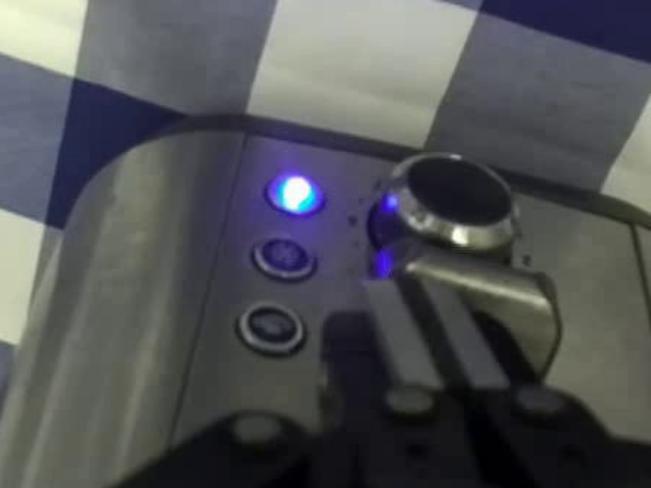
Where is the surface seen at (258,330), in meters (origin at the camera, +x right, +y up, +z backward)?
(-0.011, -0.015, -0.179)

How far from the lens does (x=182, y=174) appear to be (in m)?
0.210

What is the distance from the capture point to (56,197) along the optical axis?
261 mm

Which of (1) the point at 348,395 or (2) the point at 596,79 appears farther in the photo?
(2) the point at 596,79

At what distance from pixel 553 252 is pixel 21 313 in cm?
14.5

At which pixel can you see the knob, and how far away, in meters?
(452, 197), 0.196 meters

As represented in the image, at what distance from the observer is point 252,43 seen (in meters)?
0.233

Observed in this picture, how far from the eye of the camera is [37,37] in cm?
23.6

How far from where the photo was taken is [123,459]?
160mm

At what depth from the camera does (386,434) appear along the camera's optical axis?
0.410 feet

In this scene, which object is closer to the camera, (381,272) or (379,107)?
(381,272)

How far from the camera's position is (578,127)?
23.8cm

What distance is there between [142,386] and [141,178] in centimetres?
5.7

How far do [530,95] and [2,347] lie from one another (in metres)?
0.156

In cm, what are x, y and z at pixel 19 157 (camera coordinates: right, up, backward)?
(-7.4, 2.1, -25.5)

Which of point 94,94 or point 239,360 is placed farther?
point 94,94

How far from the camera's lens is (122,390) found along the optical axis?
17.2cm

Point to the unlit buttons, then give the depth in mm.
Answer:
(271, 329), 180 mm

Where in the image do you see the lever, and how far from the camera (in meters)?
(502, 285), 0.181 meters
